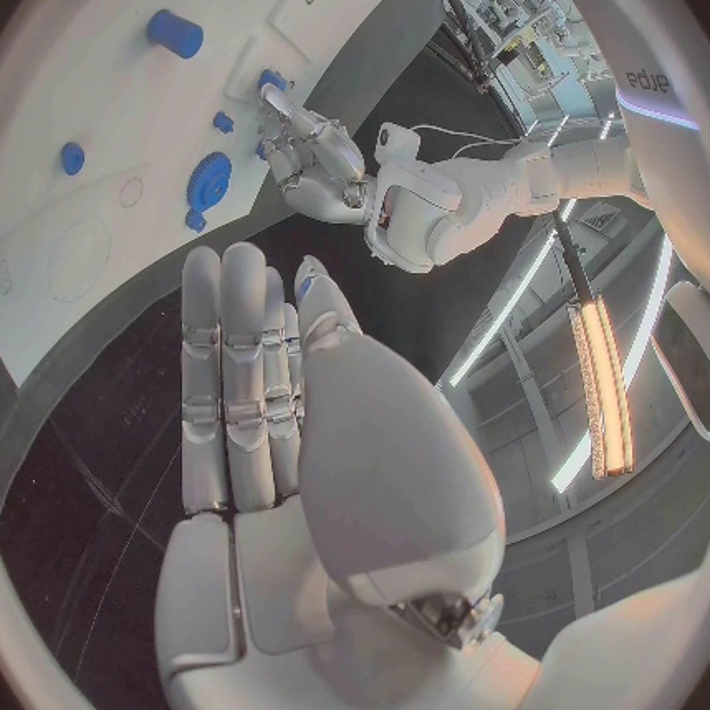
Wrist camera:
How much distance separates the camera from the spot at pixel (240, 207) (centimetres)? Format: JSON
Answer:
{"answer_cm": 32.9}
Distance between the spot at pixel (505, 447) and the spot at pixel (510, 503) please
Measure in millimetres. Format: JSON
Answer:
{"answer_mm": 607}
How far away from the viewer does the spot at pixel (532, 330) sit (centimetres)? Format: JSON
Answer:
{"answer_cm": 261.0}
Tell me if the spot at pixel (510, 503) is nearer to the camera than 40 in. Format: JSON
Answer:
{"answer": false}
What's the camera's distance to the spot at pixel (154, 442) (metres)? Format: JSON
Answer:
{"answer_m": 0.532}
